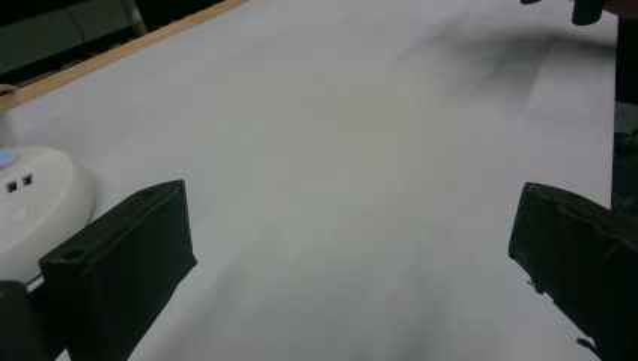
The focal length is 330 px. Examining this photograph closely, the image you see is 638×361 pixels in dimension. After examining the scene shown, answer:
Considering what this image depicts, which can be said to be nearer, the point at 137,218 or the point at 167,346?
the point at 137,218

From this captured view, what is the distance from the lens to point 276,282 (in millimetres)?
179

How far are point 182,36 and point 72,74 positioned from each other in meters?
0.14

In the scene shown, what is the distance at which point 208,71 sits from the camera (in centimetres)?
36.4

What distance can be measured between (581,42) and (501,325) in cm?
36.7

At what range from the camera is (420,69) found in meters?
0.34

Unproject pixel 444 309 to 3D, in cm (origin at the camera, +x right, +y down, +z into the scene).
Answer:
(6.3, 6.5, 16.4)

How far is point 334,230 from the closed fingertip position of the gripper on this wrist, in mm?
91

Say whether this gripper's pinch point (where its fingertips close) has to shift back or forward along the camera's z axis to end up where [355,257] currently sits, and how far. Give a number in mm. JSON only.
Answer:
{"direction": "forward", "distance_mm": 74}

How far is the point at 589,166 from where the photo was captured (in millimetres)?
229

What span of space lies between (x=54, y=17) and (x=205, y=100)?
4.568 ft

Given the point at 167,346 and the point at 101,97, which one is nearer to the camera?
the point at 167,346

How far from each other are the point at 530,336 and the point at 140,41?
1.880ft

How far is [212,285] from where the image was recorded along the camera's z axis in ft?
0.59

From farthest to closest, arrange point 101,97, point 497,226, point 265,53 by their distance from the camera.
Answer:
point 265,53 > point 101,97 > point 497,226

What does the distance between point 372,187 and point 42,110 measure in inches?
13.35

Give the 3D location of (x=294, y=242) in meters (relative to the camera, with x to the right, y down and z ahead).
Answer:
(-0.015, 0.037, 0.197)

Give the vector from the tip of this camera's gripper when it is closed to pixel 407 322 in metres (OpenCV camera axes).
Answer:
(0.034, 0.062, 0.047)

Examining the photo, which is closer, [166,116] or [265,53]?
[166,116]

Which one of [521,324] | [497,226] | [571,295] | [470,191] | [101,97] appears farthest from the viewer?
[101,97]

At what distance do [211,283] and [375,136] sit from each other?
0.17 metres

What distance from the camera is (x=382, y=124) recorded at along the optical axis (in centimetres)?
27.7

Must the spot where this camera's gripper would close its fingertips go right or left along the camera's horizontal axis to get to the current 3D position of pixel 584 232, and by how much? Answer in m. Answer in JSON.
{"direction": "right", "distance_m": 0.044}

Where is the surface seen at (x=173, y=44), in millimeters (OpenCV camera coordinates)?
(-191, -180, 427)

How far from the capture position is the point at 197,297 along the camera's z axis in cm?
17.5

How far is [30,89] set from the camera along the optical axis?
36.3 centimetres

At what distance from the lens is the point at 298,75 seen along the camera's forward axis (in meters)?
0.34
